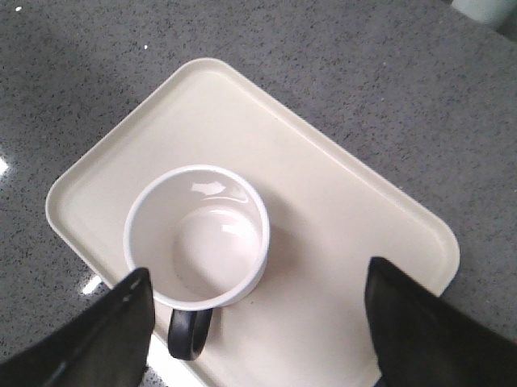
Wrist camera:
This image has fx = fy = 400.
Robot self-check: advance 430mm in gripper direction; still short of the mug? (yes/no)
no
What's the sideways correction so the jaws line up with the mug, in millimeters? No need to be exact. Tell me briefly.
With respect to the gripper tips, the lateral displacement of the mug is 56mm left.
